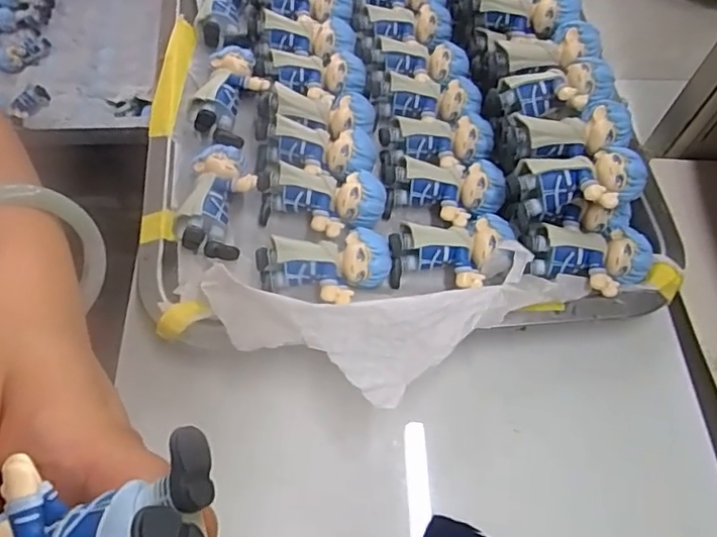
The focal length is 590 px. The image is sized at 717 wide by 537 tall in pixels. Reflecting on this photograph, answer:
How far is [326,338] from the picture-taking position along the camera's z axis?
0.23m

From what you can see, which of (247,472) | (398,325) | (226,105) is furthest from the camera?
(226,105)

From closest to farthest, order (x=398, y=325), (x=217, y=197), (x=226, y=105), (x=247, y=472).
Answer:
(x=398, y=325) → (x=247, y=472) → (x=217, y=197) → (x=226, y=105)

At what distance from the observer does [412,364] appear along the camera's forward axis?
226 millimetres

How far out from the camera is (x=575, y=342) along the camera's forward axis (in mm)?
282

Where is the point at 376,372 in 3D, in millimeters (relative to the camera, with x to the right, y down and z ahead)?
(7, 40, 224)

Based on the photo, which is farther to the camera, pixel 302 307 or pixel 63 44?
pixel 63 44

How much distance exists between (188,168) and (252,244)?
5.4cm

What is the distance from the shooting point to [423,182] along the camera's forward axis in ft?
0.97

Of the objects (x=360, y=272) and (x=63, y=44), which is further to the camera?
(x=63, y=44)

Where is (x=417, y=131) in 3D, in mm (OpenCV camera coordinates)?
(31, -72, 309)

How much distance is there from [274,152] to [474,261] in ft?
0.40

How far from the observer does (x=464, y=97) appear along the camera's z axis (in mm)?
322

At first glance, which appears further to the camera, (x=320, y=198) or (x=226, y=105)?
(x=226, y=105)

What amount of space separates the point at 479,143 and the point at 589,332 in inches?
4.39

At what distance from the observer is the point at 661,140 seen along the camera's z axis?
323 mm

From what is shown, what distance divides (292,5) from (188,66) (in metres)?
0.07

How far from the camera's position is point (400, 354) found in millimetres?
228

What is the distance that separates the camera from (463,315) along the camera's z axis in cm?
23.3

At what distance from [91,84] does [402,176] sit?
56.7 cm

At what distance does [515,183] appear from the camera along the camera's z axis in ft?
0.91

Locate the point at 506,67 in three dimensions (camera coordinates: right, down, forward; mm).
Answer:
(79, -107, 312)

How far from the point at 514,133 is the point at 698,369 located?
13.7 centimetres
